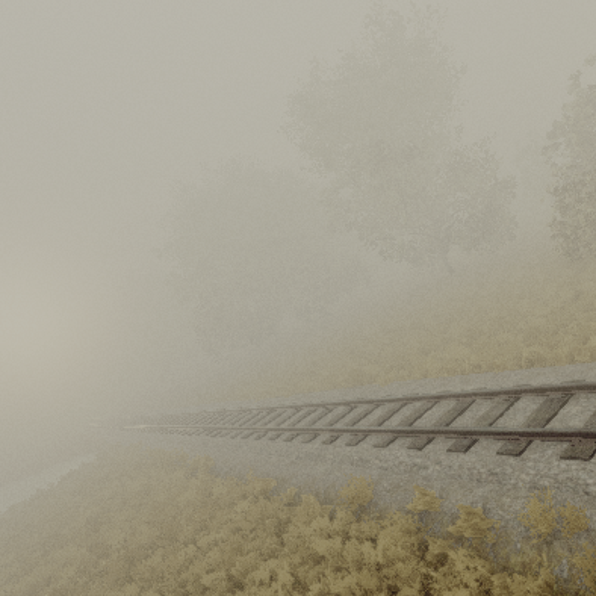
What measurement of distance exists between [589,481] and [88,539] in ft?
51.3

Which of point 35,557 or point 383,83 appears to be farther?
point 383,83

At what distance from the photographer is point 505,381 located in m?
11.1

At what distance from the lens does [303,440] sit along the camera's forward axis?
46.2ft

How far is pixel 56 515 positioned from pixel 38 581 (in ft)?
25.9

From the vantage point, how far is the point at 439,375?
1449cm

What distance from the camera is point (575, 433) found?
6.92 meters

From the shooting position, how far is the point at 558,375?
9.90 m

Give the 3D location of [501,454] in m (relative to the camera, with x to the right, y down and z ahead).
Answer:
(3.50, 2.70, 7.78)

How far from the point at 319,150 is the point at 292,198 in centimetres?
1549

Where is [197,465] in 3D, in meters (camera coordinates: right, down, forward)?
(-3.82, 6.51, 18.80)

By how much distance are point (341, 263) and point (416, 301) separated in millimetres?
21100

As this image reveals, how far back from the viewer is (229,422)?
74.2 ft

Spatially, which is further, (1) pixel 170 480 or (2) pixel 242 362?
(2) pixel 242 362

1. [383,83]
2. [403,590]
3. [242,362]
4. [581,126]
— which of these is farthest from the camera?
[242,362]

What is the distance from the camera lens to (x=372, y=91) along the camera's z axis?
104 feet

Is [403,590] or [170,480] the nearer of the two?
[403,590]

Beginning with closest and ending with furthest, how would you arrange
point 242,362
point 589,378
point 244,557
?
point 589,378
point 244,557
point 242,362

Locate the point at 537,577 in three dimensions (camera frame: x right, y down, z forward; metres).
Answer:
(3.03, 3.54, 5.54)

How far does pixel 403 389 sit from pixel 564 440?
25.0 feet
